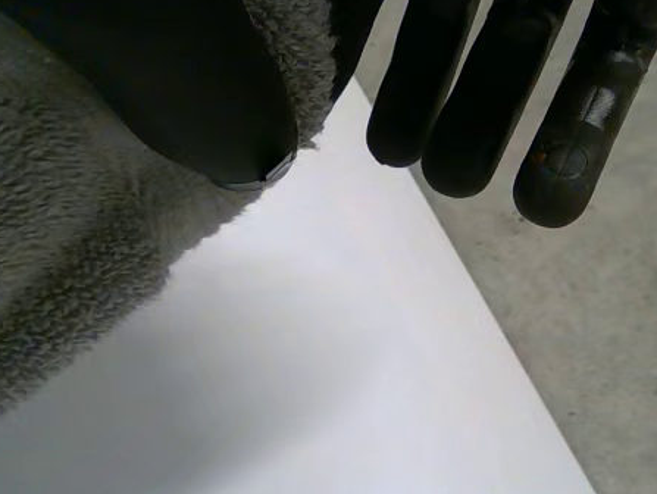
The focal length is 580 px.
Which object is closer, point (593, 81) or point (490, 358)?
point (593, 81)

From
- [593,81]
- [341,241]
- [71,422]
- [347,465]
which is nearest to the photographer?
[593,81]

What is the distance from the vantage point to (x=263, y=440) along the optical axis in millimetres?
295

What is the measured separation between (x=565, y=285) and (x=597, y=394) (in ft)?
0.35

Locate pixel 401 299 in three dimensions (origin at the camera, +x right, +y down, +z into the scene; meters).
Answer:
(0.060, 0.042, 0.469)

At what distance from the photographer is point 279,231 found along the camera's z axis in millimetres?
395

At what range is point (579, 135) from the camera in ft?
0.36

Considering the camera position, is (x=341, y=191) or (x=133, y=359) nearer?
(x=133, y=359)

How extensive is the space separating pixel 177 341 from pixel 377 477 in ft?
0.47

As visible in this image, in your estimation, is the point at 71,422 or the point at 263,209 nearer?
the point at 71,422

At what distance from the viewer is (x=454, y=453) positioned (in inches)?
16.11

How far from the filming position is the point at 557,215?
113mm

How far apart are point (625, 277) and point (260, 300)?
1.174 ft

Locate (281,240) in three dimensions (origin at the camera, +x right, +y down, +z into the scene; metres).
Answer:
(-0.031, -0.005, 0.391)

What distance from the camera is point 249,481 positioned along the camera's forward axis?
0.28 metres

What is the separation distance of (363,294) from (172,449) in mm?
203

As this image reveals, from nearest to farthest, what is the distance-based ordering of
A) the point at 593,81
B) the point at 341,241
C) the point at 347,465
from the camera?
1. the point at 593,81
2. the point at 347,465
3. the point at 341,241

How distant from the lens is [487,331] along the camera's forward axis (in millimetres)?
562

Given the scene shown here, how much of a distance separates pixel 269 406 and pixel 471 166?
21.8 centimetres

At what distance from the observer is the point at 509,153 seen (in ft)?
1.88

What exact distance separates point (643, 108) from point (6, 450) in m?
0.53

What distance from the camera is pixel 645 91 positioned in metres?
0.49

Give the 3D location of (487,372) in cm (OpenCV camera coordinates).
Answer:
(14.2, 11.2, 51.4)
